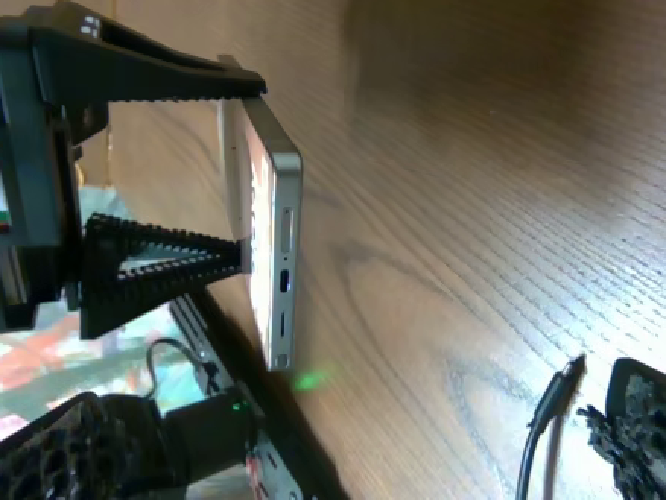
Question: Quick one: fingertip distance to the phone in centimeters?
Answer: 7.6

